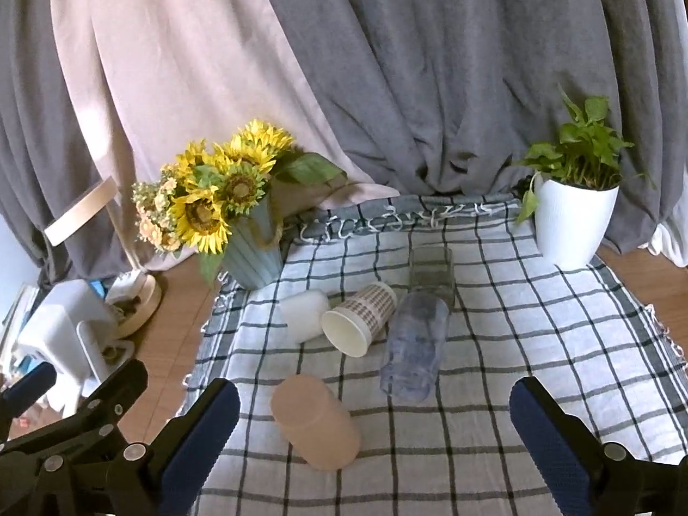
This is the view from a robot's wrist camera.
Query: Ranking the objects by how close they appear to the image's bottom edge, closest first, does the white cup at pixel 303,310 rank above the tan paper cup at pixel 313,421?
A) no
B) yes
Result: A
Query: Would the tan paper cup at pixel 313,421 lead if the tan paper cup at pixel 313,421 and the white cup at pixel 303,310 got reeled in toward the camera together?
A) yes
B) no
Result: A
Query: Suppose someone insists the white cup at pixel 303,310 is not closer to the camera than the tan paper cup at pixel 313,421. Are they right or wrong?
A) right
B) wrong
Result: A
